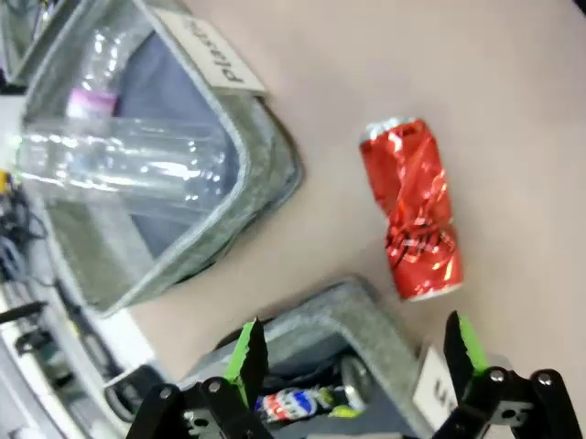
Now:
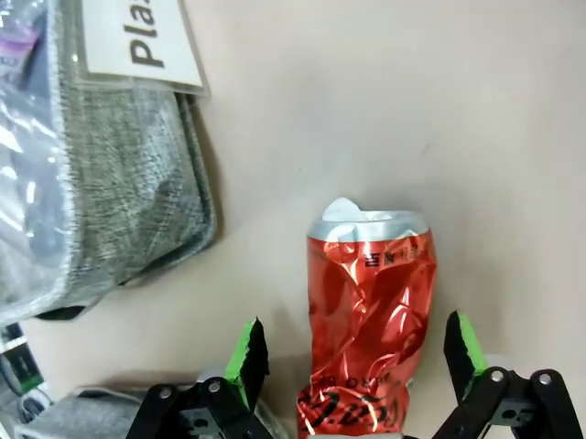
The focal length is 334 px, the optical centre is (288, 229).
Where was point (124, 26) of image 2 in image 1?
[214, 62]
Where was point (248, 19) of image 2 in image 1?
[282, 45]
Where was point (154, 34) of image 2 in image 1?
[229, 64]
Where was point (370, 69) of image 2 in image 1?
[363, 53]
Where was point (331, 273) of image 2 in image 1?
[378, 156]
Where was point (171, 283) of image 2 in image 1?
[278, 223]
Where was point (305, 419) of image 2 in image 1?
[394, 258]
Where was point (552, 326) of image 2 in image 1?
[535, 169]
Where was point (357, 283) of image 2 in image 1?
[394, 155]
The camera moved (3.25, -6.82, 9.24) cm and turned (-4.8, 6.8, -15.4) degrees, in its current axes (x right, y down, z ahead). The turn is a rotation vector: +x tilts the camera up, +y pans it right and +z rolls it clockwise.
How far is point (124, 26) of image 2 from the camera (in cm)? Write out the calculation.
In image 1: (214, 62)
Lens distortion: too large to triangulate
Depth by eye ≈ 12.5 cm
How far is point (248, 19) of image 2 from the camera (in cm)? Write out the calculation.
In image 1: (282, 45)
Lens distortion: too large to triangulate
Depth by eye ≈ 15.7 cm
